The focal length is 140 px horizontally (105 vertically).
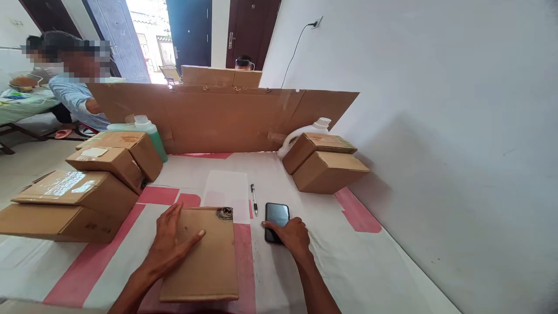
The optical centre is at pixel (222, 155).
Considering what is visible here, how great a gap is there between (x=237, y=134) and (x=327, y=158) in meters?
0.383

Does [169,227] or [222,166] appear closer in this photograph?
[169,227]

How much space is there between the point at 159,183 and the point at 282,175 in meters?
0.549

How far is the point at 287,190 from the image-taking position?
1.919ft

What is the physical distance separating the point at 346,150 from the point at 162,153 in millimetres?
758

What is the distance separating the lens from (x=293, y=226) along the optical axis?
1.344 feet

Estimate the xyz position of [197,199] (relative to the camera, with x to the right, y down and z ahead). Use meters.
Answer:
(-0.093, 0.216, 0.521)

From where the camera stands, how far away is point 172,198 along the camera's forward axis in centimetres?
52.1

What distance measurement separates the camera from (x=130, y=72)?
10.159ft

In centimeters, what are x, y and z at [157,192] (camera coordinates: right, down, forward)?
(-25.3, 18.8, 54.6)

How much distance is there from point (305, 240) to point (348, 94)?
70.6 centimetres

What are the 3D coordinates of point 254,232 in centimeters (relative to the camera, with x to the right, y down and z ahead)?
(10.2, 31.9, 43.8)

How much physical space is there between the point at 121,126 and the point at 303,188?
0.780m

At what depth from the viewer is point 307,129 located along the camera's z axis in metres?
0.634

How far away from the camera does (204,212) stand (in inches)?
14.76

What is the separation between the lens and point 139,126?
51.8cm

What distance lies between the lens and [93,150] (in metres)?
0.389

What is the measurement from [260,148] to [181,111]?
476mm

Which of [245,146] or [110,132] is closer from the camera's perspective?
[110,132]

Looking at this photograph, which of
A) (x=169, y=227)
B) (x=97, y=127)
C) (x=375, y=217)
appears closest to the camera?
(x=169, y=227)

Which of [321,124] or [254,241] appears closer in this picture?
[254,241]

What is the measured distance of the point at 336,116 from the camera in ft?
2.061

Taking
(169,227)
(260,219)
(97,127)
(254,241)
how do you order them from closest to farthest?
(169,227) → (254,241) → (260,219) → (97,127)
